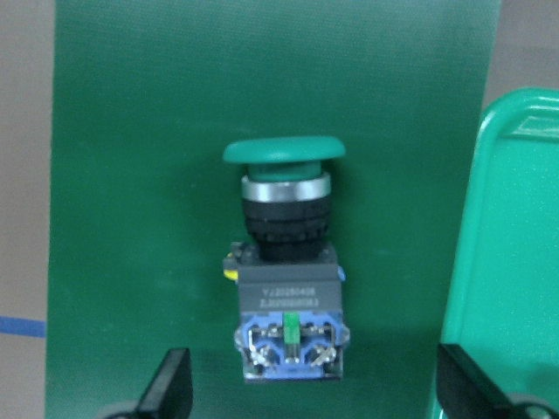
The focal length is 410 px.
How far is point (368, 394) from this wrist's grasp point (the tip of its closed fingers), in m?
0.03

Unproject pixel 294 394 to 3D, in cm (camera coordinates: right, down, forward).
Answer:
(0.5, 7.4, 16.1)

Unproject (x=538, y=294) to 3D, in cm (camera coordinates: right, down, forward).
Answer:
(14.4, 4.8, 22.6)

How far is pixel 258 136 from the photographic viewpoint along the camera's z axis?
0.14m

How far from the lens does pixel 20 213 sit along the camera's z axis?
215 mm

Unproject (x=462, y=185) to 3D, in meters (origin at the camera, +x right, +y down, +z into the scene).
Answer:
(0.066, -0.009, 0.149)

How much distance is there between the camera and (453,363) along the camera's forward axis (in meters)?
0.13

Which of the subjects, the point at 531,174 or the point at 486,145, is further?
the point at 531,174

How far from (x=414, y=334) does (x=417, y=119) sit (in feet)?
0.27

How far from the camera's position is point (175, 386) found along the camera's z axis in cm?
12.7

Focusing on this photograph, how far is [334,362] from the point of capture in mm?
128

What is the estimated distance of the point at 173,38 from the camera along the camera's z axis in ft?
0.46

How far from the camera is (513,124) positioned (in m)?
0.20

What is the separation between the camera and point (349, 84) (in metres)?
0.14

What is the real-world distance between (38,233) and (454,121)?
21.0cm

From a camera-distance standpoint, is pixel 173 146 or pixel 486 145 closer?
pixel 173 146

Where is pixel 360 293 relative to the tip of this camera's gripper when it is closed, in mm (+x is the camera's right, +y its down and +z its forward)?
(18, -25, -5)

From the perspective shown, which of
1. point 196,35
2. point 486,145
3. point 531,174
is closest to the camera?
point 196,35

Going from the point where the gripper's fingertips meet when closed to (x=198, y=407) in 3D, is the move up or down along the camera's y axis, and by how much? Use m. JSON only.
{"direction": "down", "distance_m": 0.021}

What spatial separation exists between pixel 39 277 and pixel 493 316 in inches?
9.94

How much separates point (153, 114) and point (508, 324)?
21.7 centimetres

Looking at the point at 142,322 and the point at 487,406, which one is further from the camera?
the point at 142,322

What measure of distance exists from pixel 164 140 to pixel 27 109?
112mm

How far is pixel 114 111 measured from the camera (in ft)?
0.47

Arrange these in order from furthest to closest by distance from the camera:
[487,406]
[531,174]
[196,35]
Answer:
1. [531,174]
2. [196,35]
3. [487,406]

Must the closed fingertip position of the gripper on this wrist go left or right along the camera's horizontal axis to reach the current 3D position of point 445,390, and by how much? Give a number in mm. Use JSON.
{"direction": "right", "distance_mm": 44}

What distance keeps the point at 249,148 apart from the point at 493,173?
0.15 m
